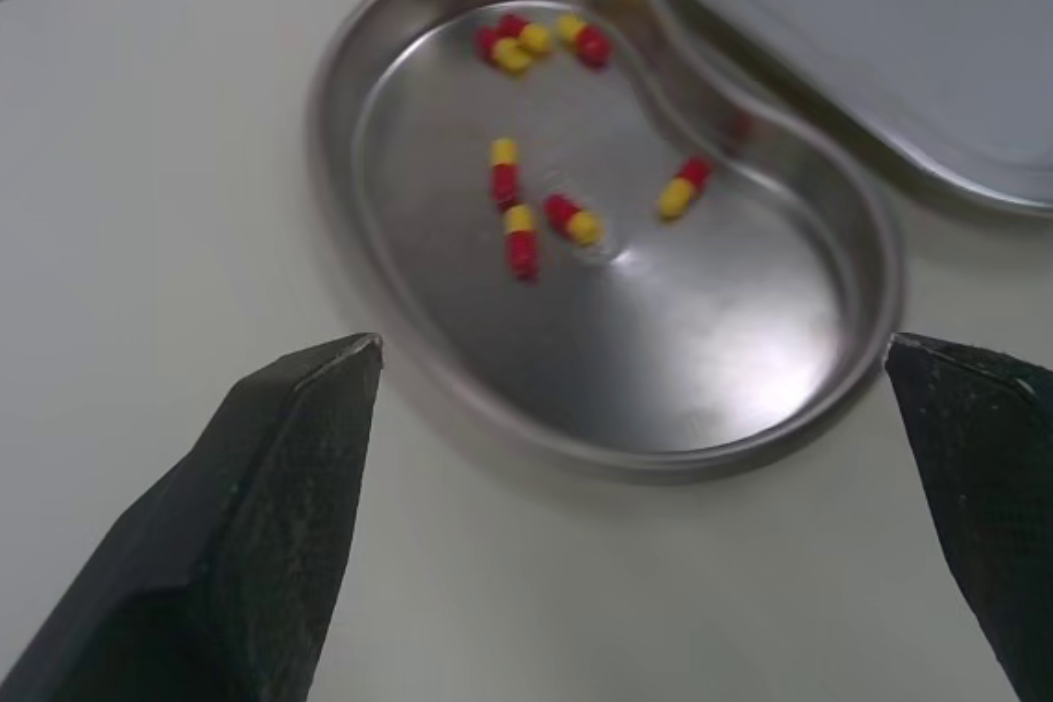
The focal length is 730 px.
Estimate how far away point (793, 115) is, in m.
0.195
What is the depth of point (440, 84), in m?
0.229
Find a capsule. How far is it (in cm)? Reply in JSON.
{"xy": [573, 222], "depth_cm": 20.5}
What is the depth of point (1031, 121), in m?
0.210
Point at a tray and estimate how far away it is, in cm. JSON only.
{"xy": [684, 348], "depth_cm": 19.0}
